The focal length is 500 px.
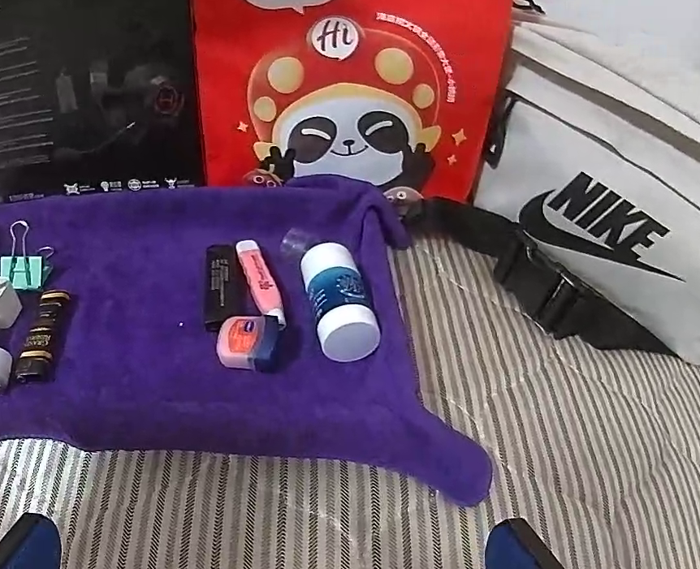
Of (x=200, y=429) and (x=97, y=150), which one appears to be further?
(x=97, y=150)

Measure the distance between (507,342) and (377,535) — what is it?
17.0cm

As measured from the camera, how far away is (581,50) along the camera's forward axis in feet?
1.04

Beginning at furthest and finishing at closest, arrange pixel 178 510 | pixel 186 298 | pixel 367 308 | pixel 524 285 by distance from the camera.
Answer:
pixel 524 285
pixel 186 298
pixel 367 308
pixel 178 510

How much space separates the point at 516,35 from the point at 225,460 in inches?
14.17

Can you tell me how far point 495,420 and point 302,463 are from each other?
0.394 feet

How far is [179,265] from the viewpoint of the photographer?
352 millimetres

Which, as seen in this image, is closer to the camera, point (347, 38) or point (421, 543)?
point (421, 543)

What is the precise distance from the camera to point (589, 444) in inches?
10.99

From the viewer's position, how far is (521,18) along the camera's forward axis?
1.113ft

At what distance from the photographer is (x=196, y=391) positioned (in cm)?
27.2

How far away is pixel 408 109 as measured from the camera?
1.206 feet

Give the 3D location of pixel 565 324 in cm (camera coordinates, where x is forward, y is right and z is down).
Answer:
(33.6, 15.6, 2.3)

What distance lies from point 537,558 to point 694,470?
286mm

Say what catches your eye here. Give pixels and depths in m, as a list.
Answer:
- pink tin (246, 342): 0.280 m
- white-capped bottle (339, 301): 0.290 m
- black bar (220, 289): 0.322 m
- white waist bag (654, 190): 0.312 m
- black-and-gold tube (45, 338): 0.277 m
- black box (86, 84): 0.344 m

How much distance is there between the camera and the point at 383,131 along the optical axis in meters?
0.38

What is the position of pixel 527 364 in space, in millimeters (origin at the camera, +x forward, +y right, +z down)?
(324, 123, 50)

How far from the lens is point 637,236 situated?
1.082ft
